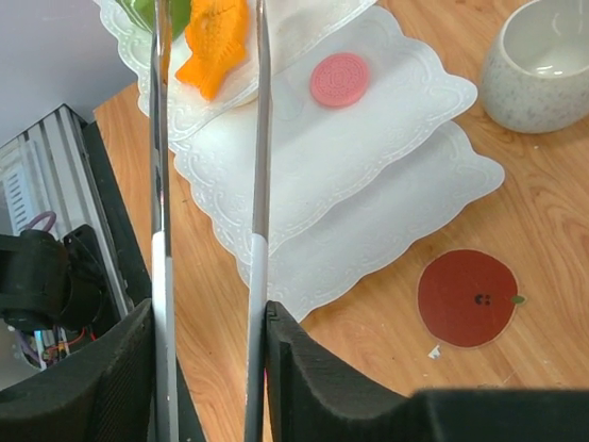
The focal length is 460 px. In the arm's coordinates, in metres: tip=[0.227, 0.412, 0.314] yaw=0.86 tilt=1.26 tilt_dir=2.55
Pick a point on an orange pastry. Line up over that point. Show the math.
Orange pastry: at (206, 66)
Where the gripper would land: (341, 387)
Error right in the picture: about -0.020 m
Error up in the picture: about 0.136 m
Picture right, in the arm's axes = (cos(yaw), sin(yaw)) = (cos(0.86), sin(0.86)) = (0.652, 0.758)
Picture up, in the arm's axes = (-sin(yaw), cos(yaw)) = (-0.758, 0.652)
Move = error right * picture right + error up * picture up = -0.020 * (0.652, 0.758) + 0.136 * (-0.758, 0.652) = (-0.116, 0.074) m
Goal = tip + move = (0.227, 0.412) + (-0.116, 0.074) = (0.111, 0.486) m
Distance to move = sqrt((-0.116)^2 + 0.074^2) = 0.138 m
Lined up to begin with (within 0.02 m)? 0.138 >= 0.02, so no
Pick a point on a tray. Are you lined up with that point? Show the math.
Tray: at (422, 191)
Where the gripper would land: (341, 387)
Error right in the picture: about 0.091 m
Error up in the picture: about 0.170 m
Picture right, in the arm's axes = (cos(yaw), sin(yaw)) = (cos(0.86), sin(0.86)) = (0.652, 0.758)
Picture up, in the arm's axes = (-sin(yaw), cos(yaw)) = (-0.758, 0.652)
Move = error right * picture right + error up * picture up = 0.091 * (0.652, 0.758) + 0.170 * (-0.758, 0.652) = (-0.070, 0.180) m
Goal = tip + move = (0.227, 0.412) + (-0.070, 0.180) = (0.157, 0.592) m
Distance to move = sqrt((-0.070)^2 + 0.180^2) = 0.193 m
Lined up (within 0.02 m)? 0.193 >= 0.02, so no
